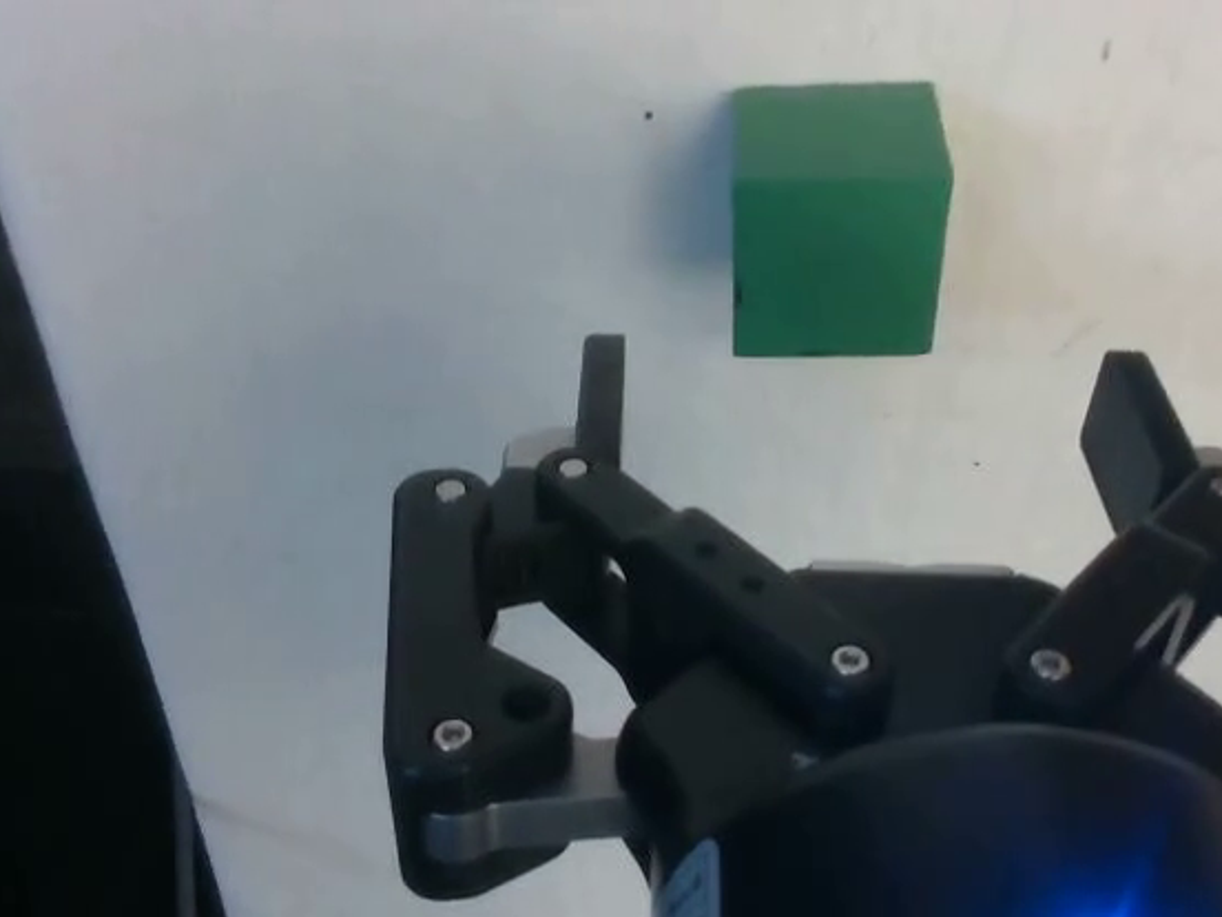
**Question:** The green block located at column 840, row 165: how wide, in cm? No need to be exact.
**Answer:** 5 centimetres

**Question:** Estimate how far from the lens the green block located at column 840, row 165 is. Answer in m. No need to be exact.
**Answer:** 0.31 metres

